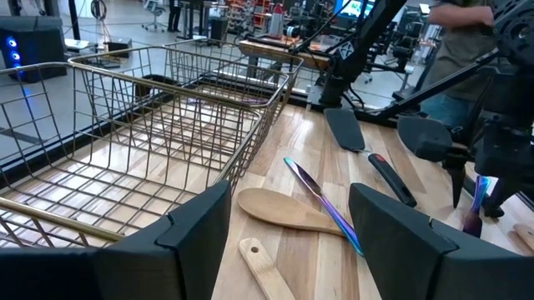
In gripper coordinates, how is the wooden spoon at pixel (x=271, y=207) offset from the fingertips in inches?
0.3in left, 5.2in down and 8.5in forward in the hand's frame.
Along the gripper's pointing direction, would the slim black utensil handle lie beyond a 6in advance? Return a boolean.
True
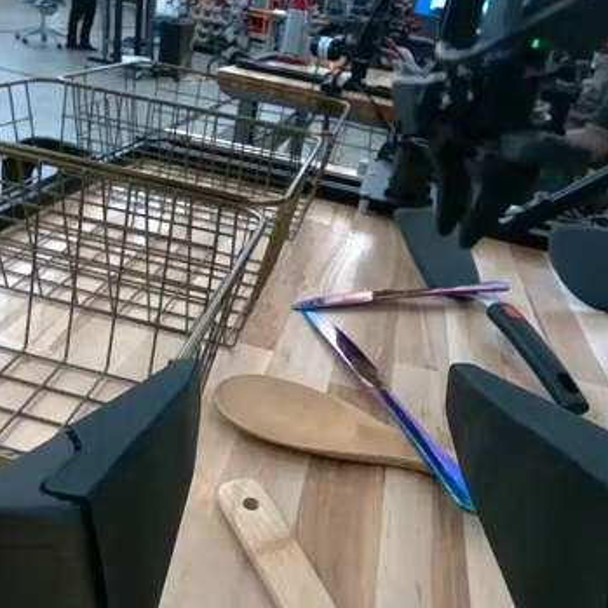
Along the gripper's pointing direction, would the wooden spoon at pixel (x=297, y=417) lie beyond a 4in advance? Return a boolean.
True
